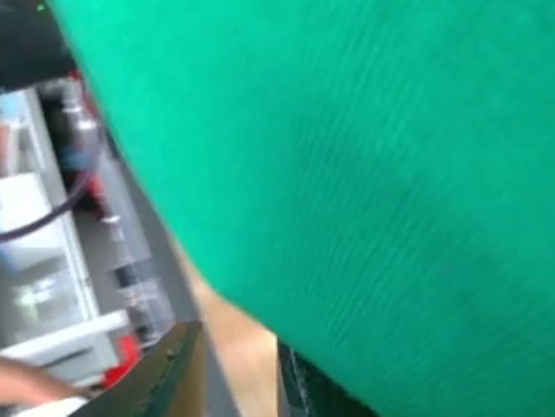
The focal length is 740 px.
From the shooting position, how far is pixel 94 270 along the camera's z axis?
128.24 inches

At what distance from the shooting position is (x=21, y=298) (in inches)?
128.71

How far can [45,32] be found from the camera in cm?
52.9

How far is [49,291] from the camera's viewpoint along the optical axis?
329.2cm

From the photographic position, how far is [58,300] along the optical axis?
3.278 meters

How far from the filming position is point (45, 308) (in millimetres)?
3263

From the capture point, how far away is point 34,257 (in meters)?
3.348
